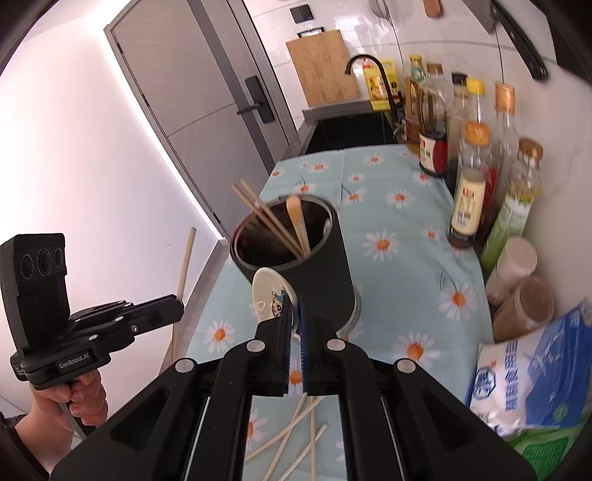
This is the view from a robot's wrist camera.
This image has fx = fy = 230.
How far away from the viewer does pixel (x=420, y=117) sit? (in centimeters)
36.8cm, roughly.
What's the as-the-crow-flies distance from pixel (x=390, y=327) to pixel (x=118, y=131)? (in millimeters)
Roughly 1649mm.
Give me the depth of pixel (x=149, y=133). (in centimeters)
Roughly 121.0cm from the viewpoint.
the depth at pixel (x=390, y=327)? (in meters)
Roughly 0.265m.
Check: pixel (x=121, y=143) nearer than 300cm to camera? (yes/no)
Yes
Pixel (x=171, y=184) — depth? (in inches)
Roughly 57.4in from the viewpoint.
